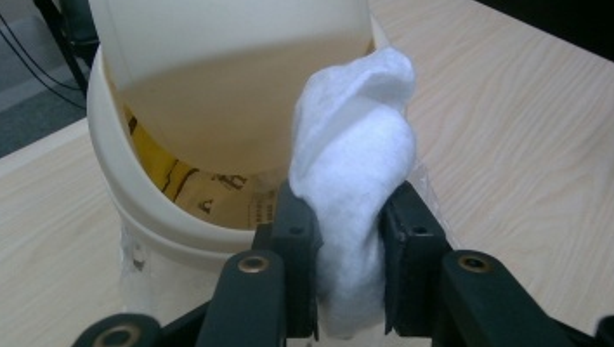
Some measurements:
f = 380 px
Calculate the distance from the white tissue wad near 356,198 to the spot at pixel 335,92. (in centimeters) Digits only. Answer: 2.7
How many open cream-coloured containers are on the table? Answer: One
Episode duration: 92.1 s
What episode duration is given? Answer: 92.1 s
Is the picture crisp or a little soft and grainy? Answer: A little soft and grainy
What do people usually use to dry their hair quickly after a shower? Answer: A hair dryer
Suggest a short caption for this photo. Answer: Gripper holding white cloth by a bin
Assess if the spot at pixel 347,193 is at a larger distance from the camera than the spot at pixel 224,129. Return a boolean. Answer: false
